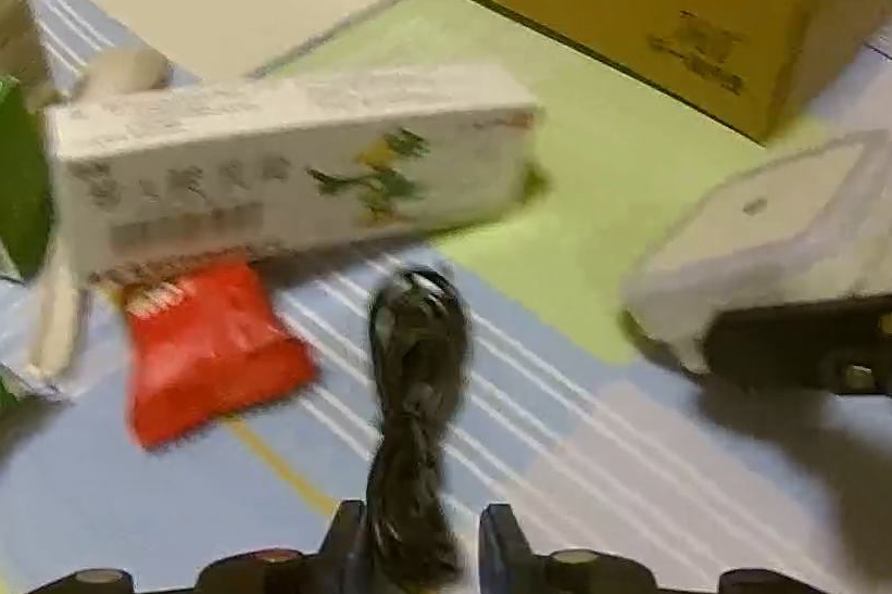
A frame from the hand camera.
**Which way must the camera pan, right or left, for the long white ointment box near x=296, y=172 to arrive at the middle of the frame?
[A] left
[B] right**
A

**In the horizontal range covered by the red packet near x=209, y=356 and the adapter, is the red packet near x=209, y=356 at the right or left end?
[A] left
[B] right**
A

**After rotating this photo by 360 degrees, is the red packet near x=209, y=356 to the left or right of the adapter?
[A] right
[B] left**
B

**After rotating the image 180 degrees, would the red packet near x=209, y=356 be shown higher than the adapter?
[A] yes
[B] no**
A

